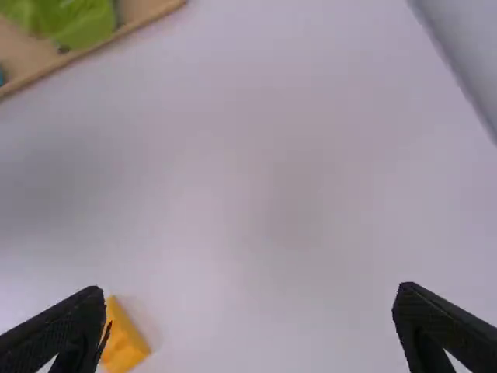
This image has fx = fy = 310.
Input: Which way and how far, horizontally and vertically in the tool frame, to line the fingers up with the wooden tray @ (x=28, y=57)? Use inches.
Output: left: 9.0 in / up: 2.4 in
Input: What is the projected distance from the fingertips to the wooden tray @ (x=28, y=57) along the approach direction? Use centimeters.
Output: 26.5 cm
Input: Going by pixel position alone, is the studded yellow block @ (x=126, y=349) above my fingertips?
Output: no
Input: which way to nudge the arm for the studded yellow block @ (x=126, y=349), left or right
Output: left
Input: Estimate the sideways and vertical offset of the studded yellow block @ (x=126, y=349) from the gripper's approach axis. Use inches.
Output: left: 4.2 in / down: 6.4 in
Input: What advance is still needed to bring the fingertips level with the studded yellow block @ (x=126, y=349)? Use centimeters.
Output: 10.3 cm
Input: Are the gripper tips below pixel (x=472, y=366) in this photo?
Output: no
